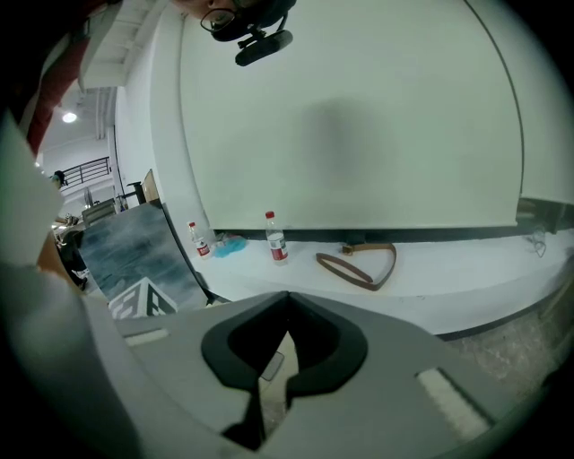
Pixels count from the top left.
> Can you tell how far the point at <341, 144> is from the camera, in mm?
379 mm
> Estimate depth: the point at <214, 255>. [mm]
735 mm
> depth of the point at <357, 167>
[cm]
38.7 cm
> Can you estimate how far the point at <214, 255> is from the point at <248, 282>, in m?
0.336 m
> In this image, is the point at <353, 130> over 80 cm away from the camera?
no
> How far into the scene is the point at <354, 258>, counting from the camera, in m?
0.485 m
